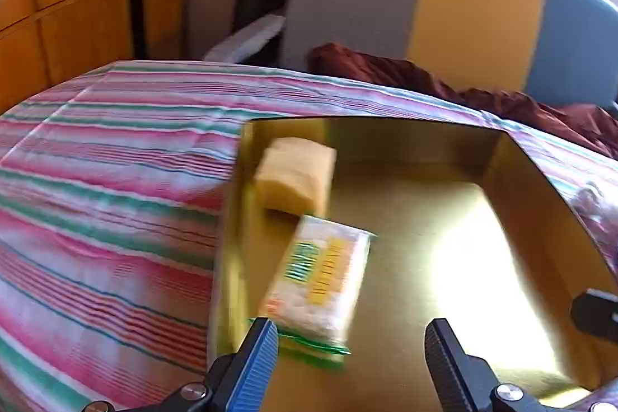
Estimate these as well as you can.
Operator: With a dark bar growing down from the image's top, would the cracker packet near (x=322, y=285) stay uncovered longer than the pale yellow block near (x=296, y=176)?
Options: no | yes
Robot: yes
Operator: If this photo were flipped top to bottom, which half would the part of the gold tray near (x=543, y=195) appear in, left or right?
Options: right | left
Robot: right
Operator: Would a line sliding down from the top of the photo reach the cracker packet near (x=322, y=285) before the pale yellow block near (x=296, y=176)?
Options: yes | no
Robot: no
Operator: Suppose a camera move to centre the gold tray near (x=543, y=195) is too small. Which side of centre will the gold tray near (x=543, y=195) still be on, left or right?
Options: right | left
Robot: right
